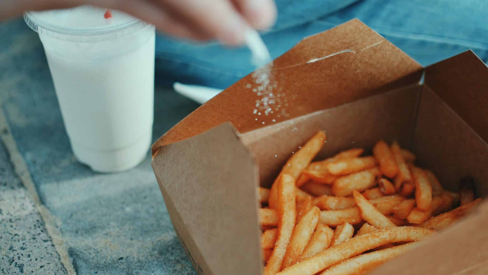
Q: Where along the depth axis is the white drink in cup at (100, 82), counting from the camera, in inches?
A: 19.8 in
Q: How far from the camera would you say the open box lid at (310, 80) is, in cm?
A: 47.4 cm
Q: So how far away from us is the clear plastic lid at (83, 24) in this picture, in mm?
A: 491 mm
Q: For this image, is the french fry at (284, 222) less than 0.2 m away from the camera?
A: nope
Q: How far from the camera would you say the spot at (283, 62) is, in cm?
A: 45.9 cm
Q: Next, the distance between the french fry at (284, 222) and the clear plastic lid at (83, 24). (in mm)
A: 205 mm
